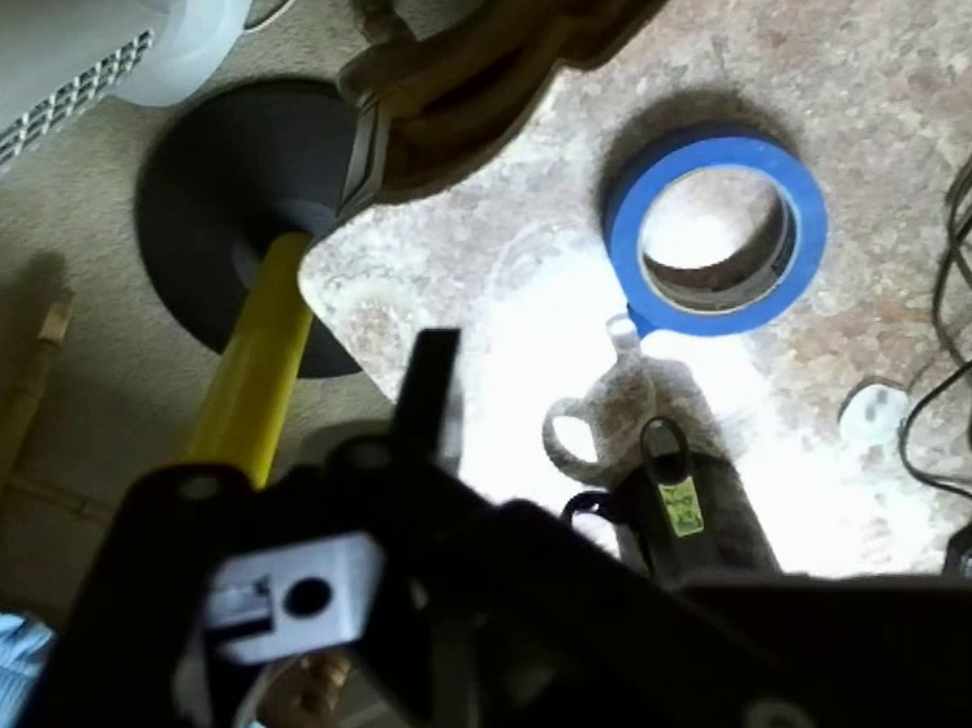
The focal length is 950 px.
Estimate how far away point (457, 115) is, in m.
0.579
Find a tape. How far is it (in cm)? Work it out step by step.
Pixel: (733, 307)
Edges: (612, 264), (820, 194)
Apparent span = √((820 - 612)² + (264 - 194)²) = 219 px
True span ≈ 10.6 cm
Depth = focal length × true span / apparent span = 950 × 10.6 / 219 = 46.0 cm
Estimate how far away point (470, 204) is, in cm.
47.9
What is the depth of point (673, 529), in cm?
50.2
